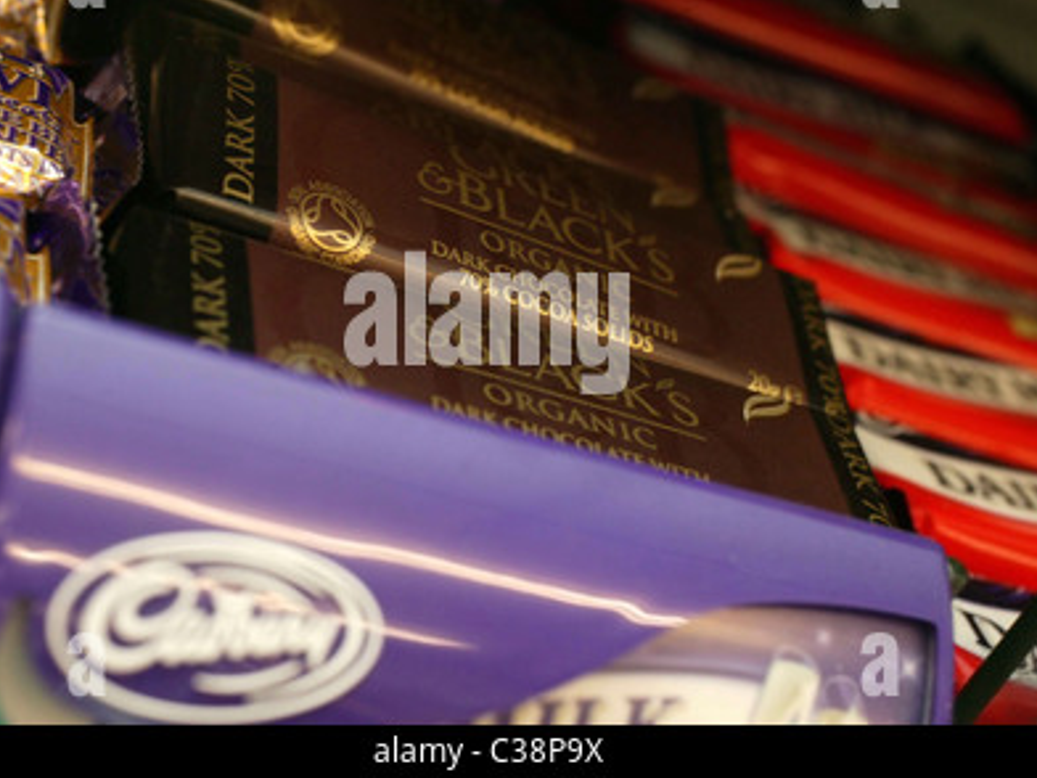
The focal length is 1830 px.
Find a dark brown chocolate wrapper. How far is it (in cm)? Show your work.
Position in the image: (511, 398)
Endpoints: (109, 260), (887, 504)
Size in pixels = sqrt((887 - 109)^2 + (504 - 260)^2) = 815 px
Physical size: about 11.8 cm
Depth = focal length * physical size / size in pixels = 1830 * 11.8 / 815 = 26.5 cm
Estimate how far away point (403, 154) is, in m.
0.299
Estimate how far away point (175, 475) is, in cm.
22.6
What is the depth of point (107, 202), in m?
0.271
